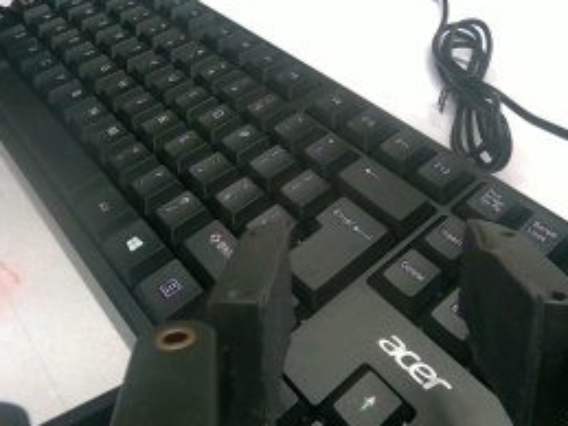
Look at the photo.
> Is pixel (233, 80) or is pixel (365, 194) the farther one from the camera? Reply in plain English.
Pixel (233, 80) is deeper.
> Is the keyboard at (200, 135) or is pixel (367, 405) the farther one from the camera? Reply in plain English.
The keyboard at (200, 135) is deeper.
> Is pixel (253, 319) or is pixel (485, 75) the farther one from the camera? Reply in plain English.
Pixel (485, 75) is deeper.
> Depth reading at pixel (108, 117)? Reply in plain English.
Roughly 8.4 inches from the viewpoint.
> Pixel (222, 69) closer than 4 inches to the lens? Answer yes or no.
No.
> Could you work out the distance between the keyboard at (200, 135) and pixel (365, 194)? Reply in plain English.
The distance is about 3.1 inches.
